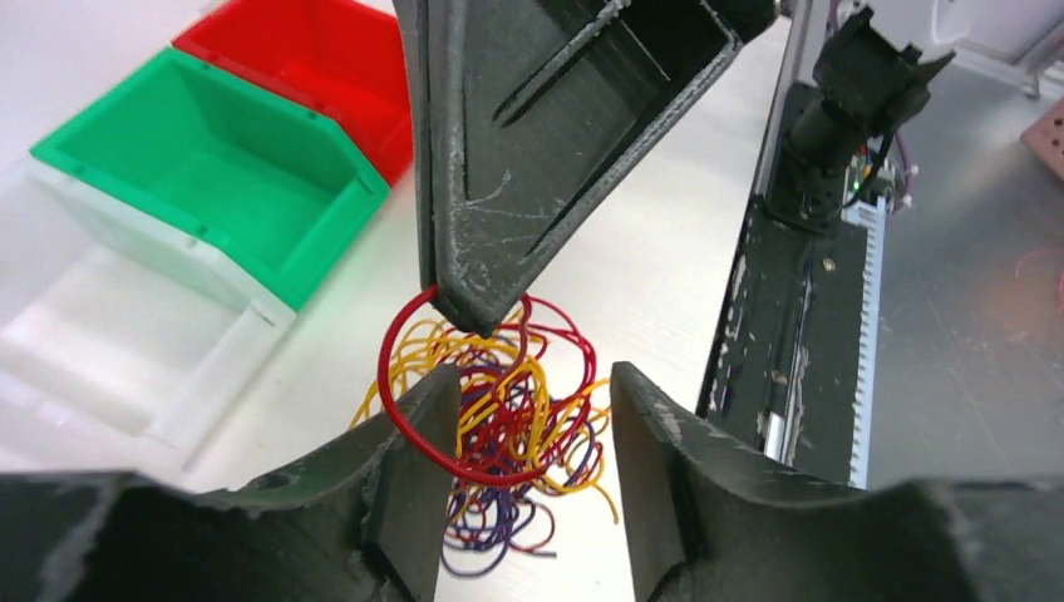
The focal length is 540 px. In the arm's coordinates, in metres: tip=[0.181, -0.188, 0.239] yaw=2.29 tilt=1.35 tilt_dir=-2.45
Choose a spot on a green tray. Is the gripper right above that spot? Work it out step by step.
Green tray: pixel (241, 168)
Going straight down, the gripper lands at: (493, 487)
Error right in the image ~ -0.214 m
Error up in the image ~ 0.244 m
Image right, in the arm's axes = (cos(yaw), sin(yaw)) = (cos(2.29), sin(2.29)) = (-0.659, 0.752)
Image up, in the arm's axes = (-sin(yaw), cos(yaw)) = (-0.752, -0.659)
Move = error right * image right + error up * image up = -0.214 * (-0.659, 0.752) + 0.244 * (-0.752, -0.659) = (-0.042, -0.322) m
Target = tip + move = (0.181, -0.188) + (-0.042, -0.322) = (0.139, -0.510) m
Distance to move = sqrt((-0.042)**2 + (-0.322)**2) = 0.325 m
Lined up (within 0.02 m)? 0.325 >= 0.02, so no
